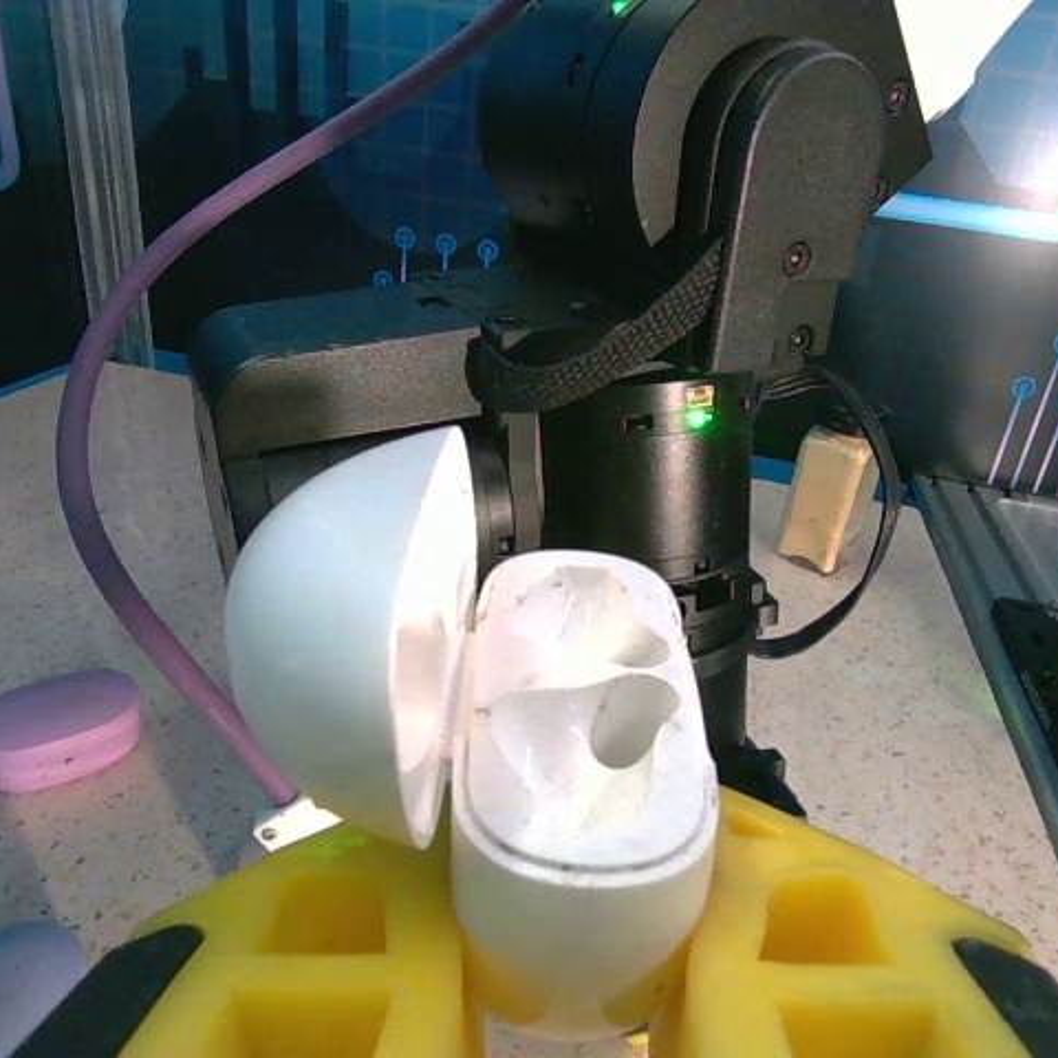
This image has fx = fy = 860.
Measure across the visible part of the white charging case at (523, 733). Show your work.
True span ≈ 4.4 cm
Edges: (309, 484), (691, 929)
Span in pixels = √((691 - 309)² + (929 - 484)²) = 586 px
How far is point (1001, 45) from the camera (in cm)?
58.1
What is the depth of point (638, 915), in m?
0.06
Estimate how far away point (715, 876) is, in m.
0.07
